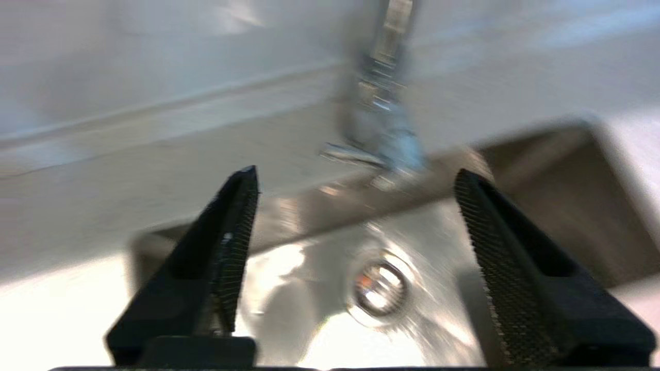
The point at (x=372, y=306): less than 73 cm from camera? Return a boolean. True
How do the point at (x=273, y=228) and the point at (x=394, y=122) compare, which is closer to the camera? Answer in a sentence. Looking at the point at (x=273, y=228) and the point at (x=394, y=122), the camera sits closer to the point at (x=394, y=122).
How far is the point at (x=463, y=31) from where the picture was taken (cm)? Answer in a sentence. The point at (x=463, y=31) has a depth from the camera of 36 cm.
